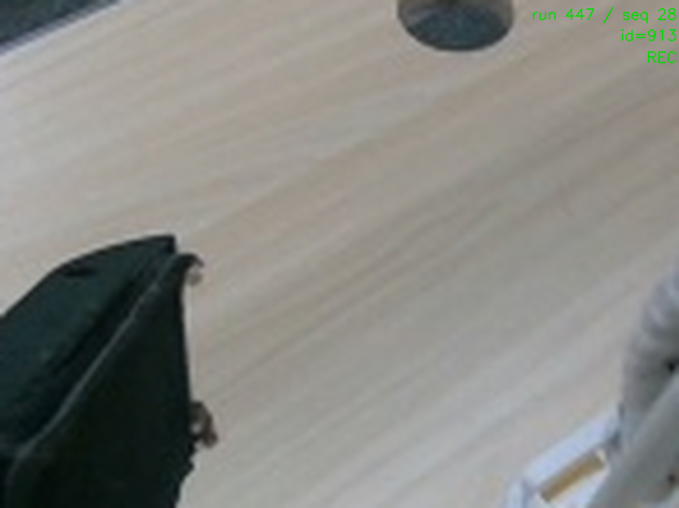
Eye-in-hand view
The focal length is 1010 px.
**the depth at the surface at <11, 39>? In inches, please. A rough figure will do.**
51 inches

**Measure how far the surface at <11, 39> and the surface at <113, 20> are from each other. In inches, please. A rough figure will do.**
37 inches

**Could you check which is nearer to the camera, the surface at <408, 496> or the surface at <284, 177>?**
the surface at <408, 496>

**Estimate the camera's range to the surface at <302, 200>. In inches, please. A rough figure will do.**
15 inches

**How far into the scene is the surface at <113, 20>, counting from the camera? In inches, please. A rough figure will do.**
17 inches

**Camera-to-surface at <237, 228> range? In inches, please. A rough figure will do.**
14 inches

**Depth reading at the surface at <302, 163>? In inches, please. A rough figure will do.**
15 inches

